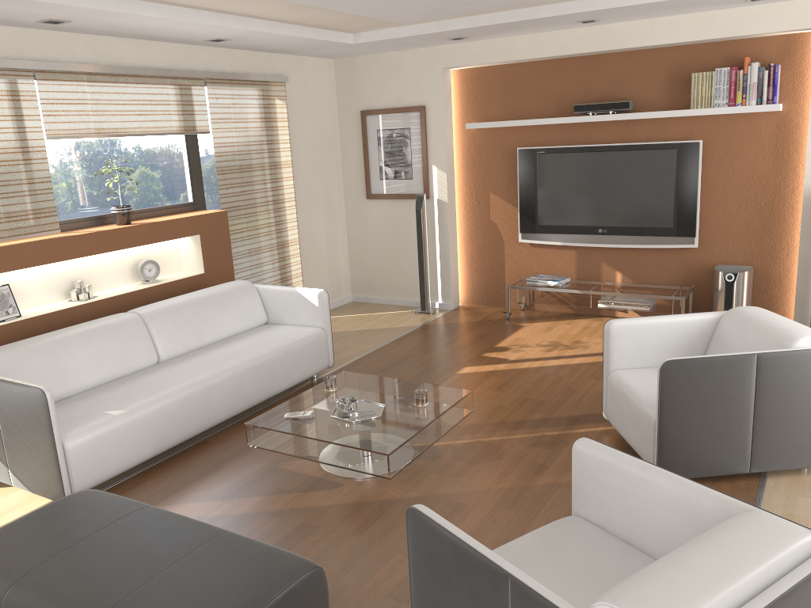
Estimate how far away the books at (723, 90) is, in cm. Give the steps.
Endpoints: (723, 67), (720, 106)
Actual span ~ 30.8 cm
Apparent span = sqrt((723 - 720)**2 + (106 - 67)**2) = 39 px
Focal length ~ 700 px
Depth = focal length * actual span / apparent span = 700 * 30.8 / 39 = 552.8 cm
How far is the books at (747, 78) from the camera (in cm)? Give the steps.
Endpoints: (747, 56), (745, 106)
Actual span ~ 38.0 cm
Apparent span = sqrt((747 - 745)**2 + (106 - 56)**2) = 50 px
Depth = focal length * actual span / apparent span = 700 * 38.0 / 50 = 532.0 cm
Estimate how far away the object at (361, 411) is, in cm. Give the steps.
Endpoints: (331, 414), (383, 410)
Actual span ~ 28.2 cm
Apparent span = sqrt((383 - 331)**2 + (414 - 410)**2) = 52 px
Depth = focal length * actual span / apparent span = 700 * 28.2 / 52 = 379.6 cm
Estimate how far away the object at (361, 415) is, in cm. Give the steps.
Endpoints: (348, 416), (376, 415)
Actual span ~ 14.6 cm
Apparent span = sqrt((376 - 348)**2 + (416 - 415)**2) = 28 px
Depth = focal length * actual span / apparent span = 700 * 14.6 / 28 = 365.0 cm
